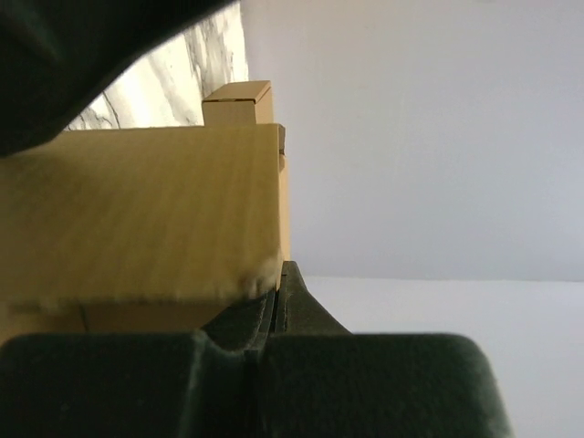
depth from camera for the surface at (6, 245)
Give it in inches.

3.6 inches

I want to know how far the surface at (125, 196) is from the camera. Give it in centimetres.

10.8 centimetres

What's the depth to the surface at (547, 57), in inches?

18.7 inches

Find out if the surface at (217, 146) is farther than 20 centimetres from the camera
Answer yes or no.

No

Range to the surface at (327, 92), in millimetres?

546 millimetres

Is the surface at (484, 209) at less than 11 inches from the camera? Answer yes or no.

No

